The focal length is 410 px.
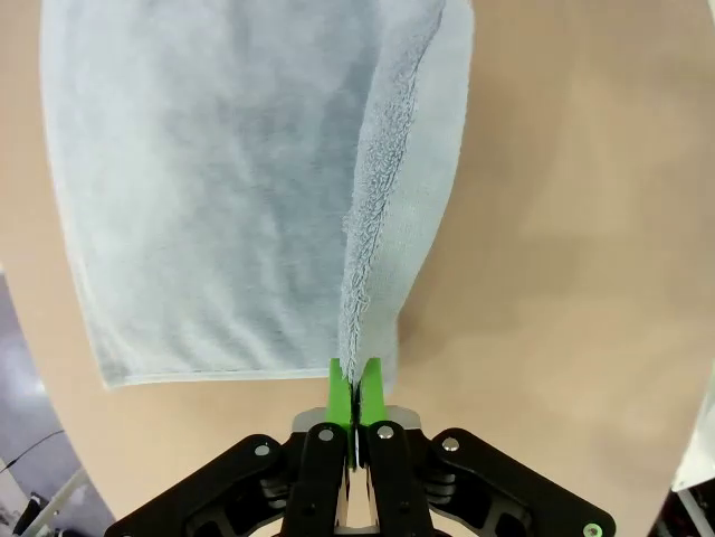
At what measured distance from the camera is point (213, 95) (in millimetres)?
209

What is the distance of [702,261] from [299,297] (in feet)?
0.864

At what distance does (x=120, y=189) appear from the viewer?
234 millimetres

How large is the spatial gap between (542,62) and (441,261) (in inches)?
4.93

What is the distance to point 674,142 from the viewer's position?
178 mm

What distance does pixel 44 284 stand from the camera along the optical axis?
273 millimetres

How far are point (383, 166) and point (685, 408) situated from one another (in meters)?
0.297

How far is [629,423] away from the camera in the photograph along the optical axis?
23.5cm

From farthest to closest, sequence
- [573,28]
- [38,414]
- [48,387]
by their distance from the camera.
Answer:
[38,414]
[48,387]
[573,28]

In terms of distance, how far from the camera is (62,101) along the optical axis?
22.0cm

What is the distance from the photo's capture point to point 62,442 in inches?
68.94

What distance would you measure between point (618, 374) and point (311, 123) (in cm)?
24.9

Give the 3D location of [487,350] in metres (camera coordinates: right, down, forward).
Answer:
(0.079, 0.045, 0.233)

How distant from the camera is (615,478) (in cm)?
25.1

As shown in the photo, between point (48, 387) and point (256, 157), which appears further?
point (48, 387)

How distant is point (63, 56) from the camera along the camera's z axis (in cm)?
20.9

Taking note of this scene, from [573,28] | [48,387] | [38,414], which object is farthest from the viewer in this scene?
[38,414]

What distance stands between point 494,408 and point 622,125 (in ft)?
0.629

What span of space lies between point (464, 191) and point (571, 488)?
9.70 inches

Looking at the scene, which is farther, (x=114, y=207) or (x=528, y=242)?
(x=114, y=207)

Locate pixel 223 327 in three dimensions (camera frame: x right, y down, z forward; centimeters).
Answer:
(-8.6, 3.3, 25.3)

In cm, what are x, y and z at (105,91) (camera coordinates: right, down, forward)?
(-16.7, -12.4, 21.5)

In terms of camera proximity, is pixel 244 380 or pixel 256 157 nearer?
pixel 256 157
